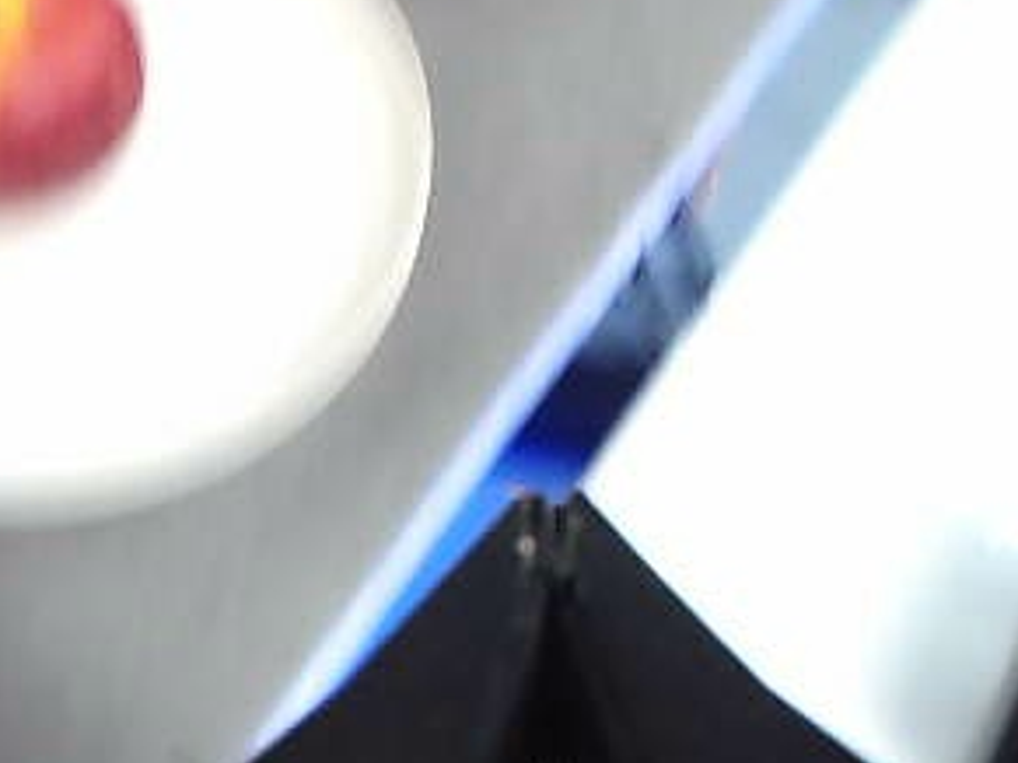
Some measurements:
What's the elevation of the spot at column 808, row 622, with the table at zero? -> Approximately 0.0 cm
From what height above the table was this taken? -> Approximately 38.1 cm
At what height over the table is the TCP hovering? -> Approximately 26.5 cm
